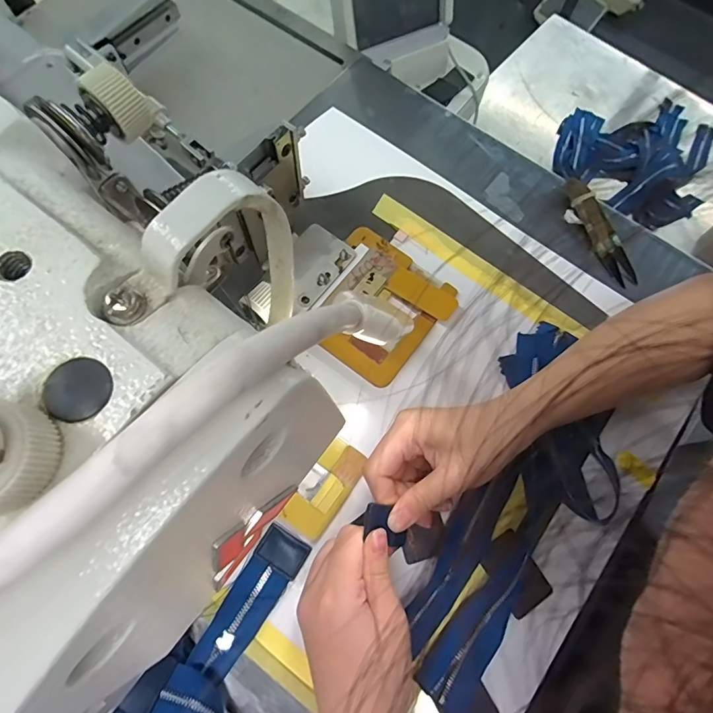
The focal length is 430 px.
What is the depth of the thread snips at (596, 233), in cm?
39.9
